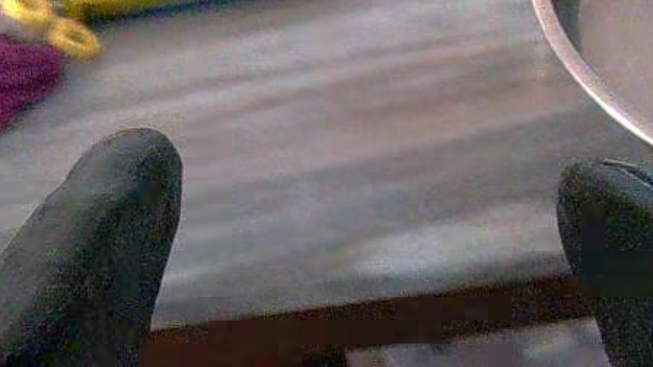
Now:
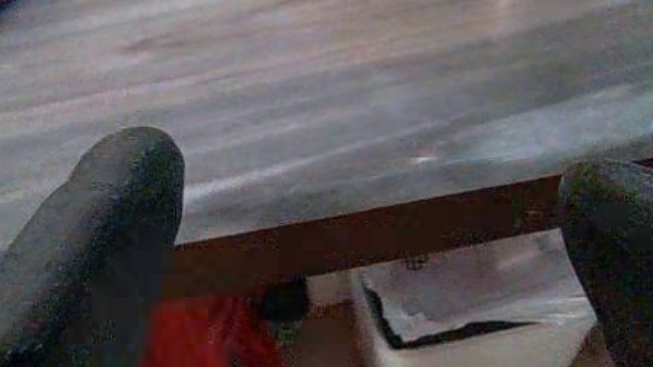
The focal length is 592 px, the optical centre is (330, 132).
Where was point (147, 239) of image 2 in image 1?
on the gripper
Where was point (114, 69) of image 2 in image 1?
hidden
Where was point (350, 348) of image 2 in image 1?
out of view
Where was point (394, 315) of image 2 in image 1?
out of view
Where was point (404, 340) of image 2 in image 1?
out of view
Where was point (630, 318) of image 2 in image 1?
on the gripper
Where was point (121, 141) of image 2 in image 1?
on the gripper
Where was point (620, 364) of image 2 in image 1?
on the gripper
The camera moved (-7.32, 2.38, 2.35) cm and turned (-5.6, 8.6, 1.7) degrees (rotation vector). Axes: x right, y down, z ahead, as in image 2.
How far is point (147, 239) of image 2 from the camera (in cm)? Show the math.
Match in image 1: it moves with the camera, so can't triangulate
Depth by eye ≈ 8.3 cm
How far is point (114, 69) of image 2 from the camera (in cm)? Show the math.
Match in image 1: hidden, so can't triangulate
Depth by eye ≈ 24.5 cm
